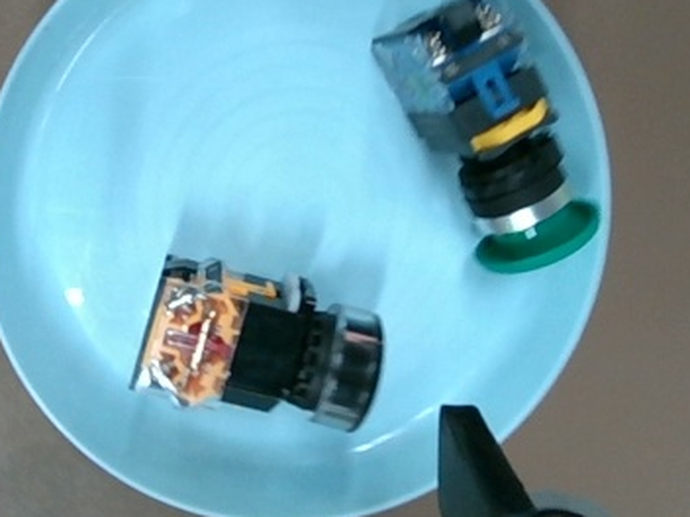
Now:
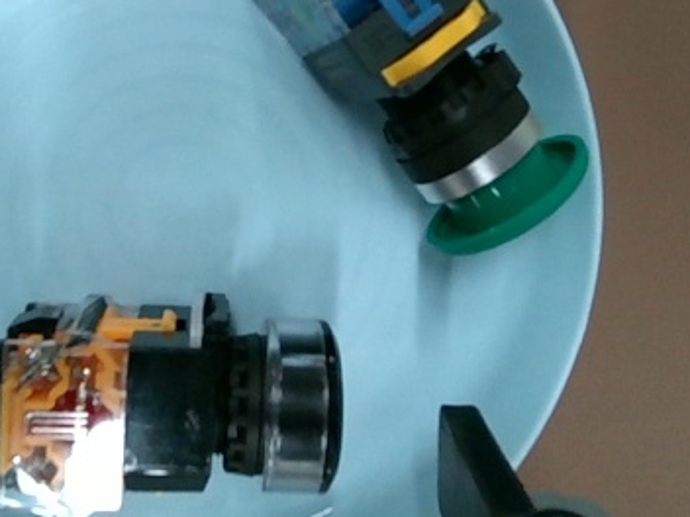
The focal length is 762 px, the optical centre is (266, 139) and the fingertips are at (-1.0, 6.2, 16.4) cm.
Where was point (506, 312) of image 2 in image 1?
[517, 323]
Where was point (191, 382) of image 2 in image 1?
[283, 334]
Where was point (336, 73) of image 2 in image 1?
[433, 131]
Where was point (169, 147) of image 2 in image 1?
[297, 160]
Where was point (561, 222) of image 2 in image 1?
[570, 264]
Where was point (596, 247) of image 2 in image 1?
[593, 286]
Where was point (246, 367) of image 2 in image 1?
[319, 333]
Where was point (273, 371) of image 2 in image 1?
[338, 341]
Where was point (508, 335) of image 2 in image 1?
[517, 339]
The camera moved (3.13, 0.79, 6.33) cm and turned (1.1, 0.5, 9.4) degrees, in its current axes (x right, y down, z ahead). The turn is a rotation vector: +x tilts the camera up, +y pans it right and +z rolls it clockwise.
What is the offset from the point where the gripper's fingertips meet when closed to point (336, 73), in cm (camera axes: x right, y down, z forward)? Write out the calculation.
Match in image 1: (433, 131)
Lens distortion: small
With the camera's turn undone = (433, 131) rotated by (-1.1, -0.5, -9.4) degrees = (424, 119)
Shift in x = 424 - 336 = 88 px
Pixels from centre = 424 - 266 = 158 px
Depth = (focal length × move right - pixels from centre × move ahead) / shift = (762 × 3.13 - 158 × 6.33) / 88 = (2385.06 - 1000.14) / 88 = 1384.92 / 88 = 15.7 cm
Right of the camera = (x - centre x) × depth / focal length = (336 - 266) × 15.7 / 762 = 1.4 cm
Down from the camera = (y - centre y) × depth / focal length = (73 - 139) × 15.7 / 762 = -1.4 cm
From the fingertips = (right, down, depth) - fingertips = (1.4, -1.4, 15.7) - (-1.0, 6.2, 16.4) = (2.4, -7.6, -0.7) cm
Between the fingers? no
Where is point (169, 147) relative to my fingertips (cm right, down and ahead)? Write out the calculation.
Match in image 1: (297, 160)
Lens distortion: small
With the camera's turn undone = (297, 160) rotated by (-1.1, -0.5, -9.4) degrees = (295, 170)
Shift in x = 295 - 169 = 126 px
Pixels from centre = 295 - 266 = 29 px
Depth = (focal length × move right - pixels from centre × move ahead) / shift = (762 × 3.13 - 29 × 6.33) / 126 = (2385.06 - 183.57) / 126 = 2201.49 / 126 = 17.5 cm
Right of the camera = (x - centre x) × depth / focal length = (169 - 266) × 17.5 / 762 = -2.2 cm
Down from the camera = (y - centre y) × depth / focal length = (147 - 139) × 17.5 / 762 = 0.2 cm
From the fingertips = (right, down, depth) - fingertips = (-2.2, 0.2, 17.5) - (-1.0, 6.2, 16.4) = (-1.2, -6.0, 1.1) cm
Between the fingers? no
